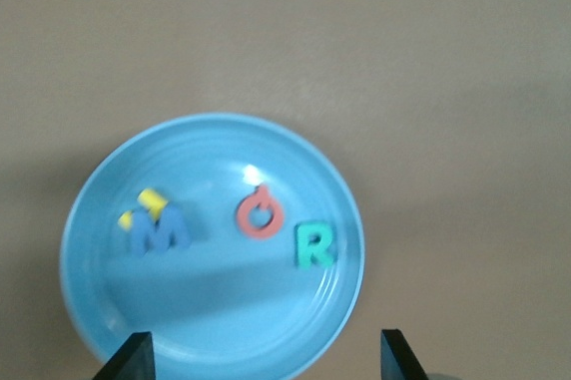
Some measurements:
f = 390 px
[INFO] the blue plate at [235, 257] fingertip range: 117 mm
